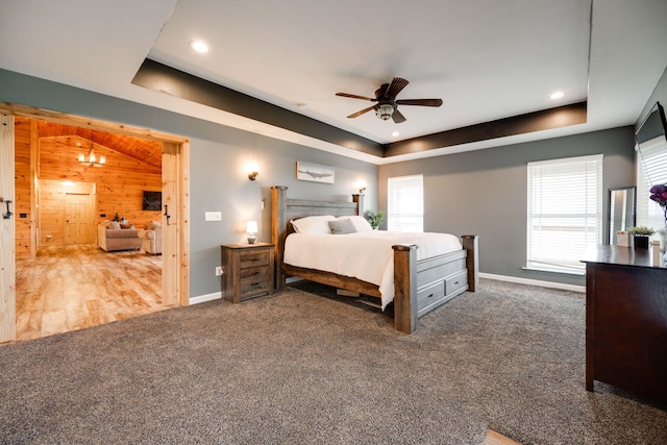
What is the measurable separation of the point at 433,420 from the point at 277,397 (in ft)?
2.94

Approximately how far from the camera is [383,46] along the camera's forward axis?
99.6 inches

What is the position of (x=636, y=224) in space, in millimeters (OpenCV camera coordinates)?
(3809, 26, 3473)

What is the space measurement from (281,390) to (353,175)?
4.68 m

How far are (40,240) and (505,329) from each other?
12651 millimetres

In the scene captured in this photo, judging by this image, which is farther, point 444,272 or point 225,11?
point 444,272

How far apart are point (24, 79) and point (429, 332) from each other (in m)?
4.38

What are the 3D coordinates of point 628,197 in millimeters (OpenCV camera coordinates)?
(3909, -331, 3652)

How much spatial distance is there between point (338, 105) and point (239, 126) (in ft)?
4.67

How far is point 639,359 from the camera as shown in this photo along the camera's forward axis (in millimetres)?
1631

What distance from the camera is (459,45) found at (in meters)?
2.50

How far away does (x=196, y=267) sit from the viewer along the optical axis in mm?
3545

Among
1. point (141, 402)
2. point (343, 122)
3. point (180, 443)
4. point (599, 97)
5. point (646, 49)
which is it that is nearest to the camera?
point (180, 443)

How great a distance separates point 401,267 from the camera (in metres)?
2.65

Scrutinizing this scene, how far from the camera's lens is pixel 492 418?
4.93 feet

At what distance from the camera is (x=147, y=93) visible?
286 centimetres

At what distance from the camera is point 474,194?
5.12 m

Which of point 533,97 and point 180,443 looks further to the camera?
point 533,97

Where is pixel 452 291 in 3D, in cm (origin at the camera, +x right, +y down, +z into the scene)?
(155, 89, 358)

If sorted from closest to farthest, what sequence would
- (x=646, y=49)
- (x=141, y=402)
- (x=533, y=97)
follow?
(x=141, y=402)
(x=646, y=49)
(x=533, y=97)

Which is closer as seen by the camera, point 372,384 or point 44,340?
point 372,384

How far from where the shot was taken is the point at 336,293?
13.2 ft

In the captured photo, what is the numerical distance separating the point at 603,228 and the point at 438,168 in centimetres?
267
